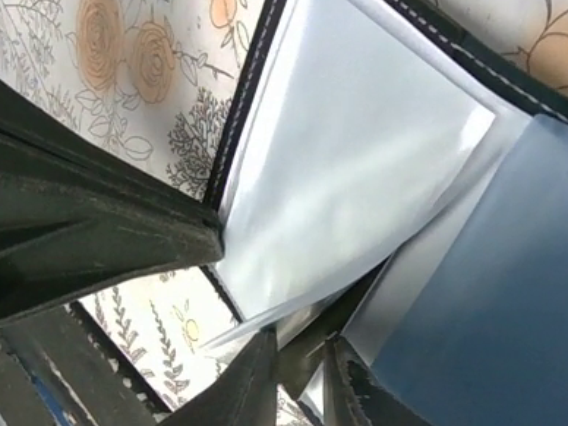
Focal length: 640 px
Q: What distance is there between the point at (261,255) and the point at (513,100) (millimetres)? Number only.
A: 81
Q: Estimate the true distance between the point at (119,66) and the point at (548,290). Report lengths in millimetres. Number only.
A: 176
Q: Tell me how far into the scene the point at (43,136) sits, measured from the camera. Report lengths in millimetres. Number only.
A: 170
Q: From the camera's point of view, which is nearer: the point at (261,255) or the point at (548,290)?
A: point at (548,290)
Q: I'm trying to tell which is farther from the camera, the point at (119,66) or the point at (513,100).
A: point at (119,66)
